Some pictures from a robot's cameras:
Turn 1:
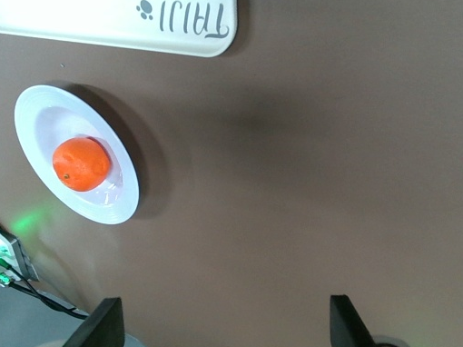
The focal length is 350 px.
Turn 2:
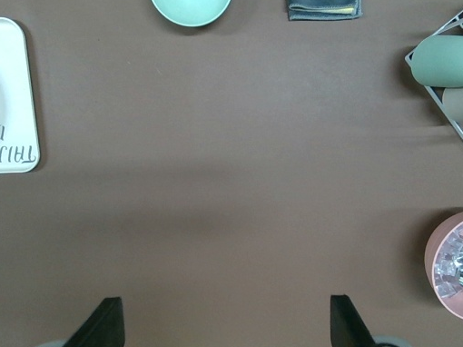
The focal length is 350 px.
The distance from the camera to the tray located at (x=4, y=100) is 64 centimetres.
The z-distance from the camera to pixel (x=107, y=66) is 62 centimetres.
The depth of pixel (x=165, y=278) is 68 centimetres.
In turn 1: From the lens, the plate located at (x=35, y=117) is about 50 centimetres away.
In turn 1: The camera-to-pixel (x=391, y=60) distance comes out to 28 centimetres.
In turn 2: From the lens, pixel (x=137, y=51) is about 62 centimetres away.
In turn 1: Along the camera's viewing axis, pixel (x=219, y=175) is 43 centimetres out.
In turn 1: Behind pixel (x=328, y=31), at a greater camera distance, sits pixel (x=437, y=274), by 7 centimetres.
